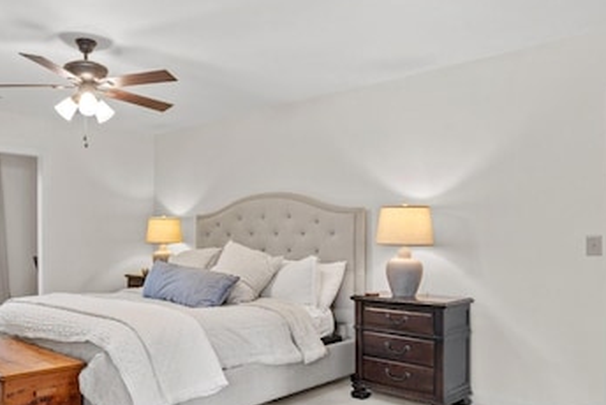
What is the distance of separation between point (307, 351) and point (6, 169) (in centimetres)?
465

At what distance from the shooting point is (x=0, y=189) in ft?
21.0

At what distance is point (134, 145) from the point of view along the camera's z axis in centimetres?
659

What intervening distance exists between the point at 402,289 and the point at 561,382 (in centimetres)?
113

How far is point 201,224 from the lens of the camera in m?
6.06

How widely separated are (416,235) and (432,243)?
9.3 inches

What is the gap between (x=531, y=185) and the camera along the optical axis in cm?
403

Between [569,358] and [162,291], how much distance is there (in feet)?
9.27

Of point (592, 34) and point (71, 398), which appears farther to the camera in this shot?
point (592, 34)

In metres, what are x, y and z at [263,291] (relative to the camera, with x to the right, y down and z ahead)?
(-0.33, 0.74, 4.61)

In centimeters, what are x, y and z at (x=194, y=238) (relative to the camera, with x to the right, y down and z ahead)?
(-121, 41, 620)

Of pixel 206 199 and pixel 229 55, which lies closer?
pixel 229 55

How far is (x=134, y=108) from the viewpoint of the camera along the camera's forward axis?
538 cm

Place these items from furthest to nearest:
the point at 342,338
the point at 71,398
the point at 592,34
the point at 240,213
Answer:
the point at 240,213 → the point at 342,338 → the point at 592,34 → the point at 71,398

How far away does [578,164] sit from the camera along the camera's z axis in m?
3.86

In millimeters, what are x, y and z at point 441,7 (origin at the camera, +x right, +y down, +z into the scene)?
(718, -1029, 3355)

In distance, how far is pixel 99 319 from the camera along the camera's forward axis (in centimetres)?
322

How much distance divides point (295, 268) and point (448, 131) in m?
1.53

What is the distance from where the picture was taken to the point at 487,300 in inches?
163

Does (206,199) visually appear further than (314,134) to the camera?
Yes

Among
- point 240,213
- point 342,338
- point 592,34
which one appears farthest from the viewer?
point 240,213

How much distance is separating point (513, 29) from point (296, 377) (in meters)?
2.58

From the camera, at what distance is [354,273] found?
473 cm
